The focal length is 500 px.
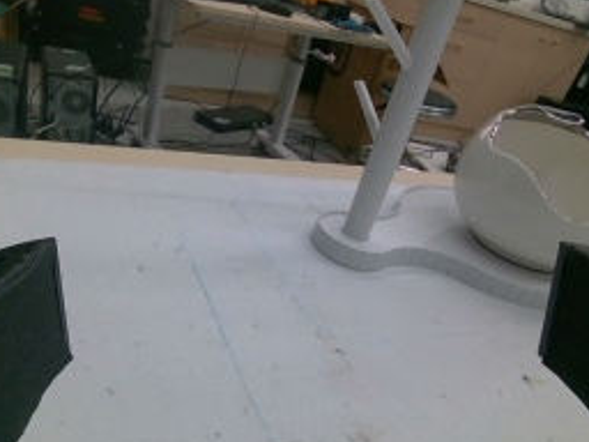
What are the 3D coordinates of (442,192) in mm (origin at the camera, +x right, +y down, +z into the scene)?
(140, -27, 489)

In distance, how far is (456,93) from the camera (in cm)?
316.2

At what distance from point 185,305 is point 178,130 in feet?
6.800

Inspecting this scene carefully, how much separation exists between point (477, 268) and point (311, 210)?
13.1 cm

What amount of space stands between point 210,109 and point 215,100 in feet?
0.204

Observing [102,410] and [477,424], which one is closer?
[102,410]

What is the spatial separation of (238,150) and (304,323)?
1.970 m

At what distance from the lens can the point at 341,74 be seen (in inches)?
100.48

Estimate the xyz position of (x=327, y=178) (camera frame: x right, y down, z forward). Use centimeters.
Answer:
(3.3, -4.4, 52.4)

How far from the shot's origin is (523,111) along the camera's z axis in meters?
0.406

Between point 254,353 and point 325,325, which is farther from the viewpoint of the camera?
point 325,325

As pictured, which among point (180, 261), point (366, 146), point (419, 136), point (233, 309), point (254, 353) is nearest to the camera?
point (254, 353)

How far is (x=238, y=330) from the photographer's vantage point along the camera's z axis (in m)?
0.263

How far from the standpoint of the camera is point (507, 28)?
3071 mm

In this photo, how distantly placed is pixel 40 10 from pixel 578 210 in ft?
8.610

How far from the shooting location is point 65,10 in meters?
2.379

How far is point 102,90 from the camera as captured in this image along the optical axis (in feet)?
8.011

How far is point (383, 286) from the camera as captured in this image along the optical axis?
34.1 centimetres

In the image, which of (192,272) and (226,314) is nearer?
(226,314)

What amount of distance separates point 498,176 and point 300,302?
0.172 meters

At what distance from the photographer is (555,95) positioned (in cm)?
348.7

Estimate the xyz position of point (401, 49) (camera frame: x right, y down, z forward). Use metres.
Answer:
(0.061, -0.099, 0.297)

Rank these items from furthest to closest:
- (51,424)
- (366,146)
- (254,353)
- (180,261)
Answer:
(366,146) → (180,261) → (254,353) → (51,424)
